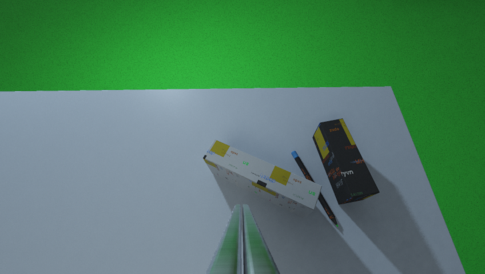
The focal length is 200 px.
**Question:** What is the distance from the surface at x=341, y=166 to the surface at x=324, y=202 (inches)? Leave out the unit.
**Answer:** 2

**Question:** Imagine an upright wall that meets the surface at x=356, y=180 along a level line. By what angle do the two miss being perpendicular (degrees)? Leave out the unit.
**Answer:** 0

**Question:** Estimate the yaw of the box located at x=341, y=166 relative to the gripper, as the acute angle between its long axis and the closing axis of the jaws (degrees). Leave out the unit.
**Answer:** 81

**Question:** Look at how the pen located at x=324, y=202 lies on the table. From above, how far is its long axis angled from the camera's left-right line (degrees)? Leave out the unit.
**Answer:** 68

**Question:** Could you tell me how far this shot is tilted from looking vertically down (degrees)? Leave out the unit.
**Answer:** 29

